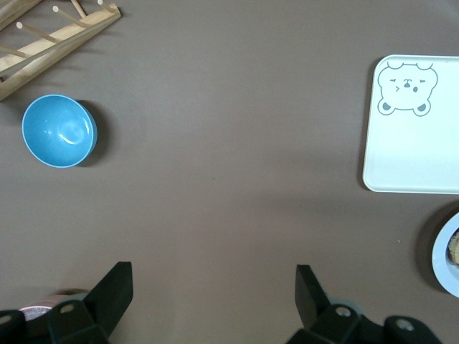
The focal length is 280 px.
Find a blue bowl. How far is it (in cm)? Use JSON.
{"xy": [59, 130], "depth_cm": 54.8}
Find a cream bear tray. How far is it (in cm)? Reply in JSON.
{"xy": [412, 152], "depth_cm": 56.0}
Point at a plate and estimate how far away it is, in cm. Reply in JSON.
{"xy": [445, 270], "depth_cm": 57.4}
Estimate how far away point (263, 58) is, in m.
0.538
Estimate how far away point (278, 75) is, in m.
0.542
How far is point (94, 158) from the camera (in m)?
0.573
